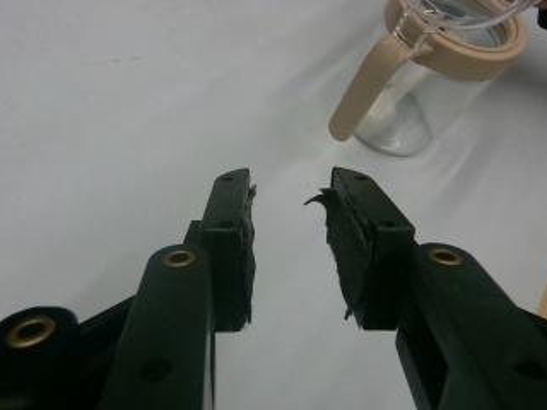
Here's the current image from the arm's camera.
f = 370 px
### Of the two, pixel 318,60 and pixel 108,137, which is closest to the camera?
Pixel 108,137.

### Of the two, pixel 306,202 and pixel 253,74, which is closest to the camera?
Pixel 306,202.

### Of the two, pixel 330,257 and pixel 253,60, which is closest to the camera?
Pixel 330,257.

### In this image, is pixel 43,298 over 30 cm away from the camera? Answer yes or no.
no

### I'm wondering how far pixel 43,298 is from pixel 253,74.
Best guess: 20.4 cm.

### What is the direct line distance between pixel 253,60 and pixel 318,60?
Roughly 5.6 cm.

